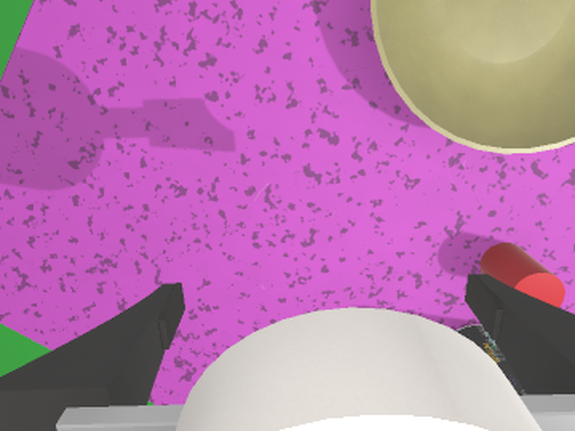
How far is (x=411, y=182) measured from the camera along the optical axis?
296 millimetres

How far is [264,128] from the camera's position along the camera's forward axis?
11.33 inches

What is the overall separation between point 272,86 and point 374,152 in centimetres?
8.1

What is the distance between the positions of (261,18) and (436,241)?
0.631 ft

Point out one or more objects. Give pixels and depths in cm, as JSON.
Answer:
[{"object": "cylinder", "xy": [523, 273], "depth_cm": 26.6}, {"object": "bowl", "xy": [532, 18], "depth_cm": 25.8}]

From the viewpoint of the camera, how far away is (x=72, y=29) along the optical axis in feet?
0.894

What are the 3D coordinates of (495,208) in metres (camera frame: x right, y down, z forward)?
(0.146, -0.005, 0.299)

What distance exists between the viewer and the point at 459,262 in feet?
1.027

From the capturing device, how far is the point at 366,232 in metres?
0.308

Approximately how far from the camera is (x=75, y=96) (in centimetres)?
28.5

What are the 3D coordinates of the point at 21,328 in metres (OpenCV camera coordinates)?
(-0.212, 0.090, 0.344)

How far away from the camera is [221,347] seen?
34.3cm

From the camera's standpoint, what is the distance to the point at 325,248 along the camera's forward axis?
31.3cm
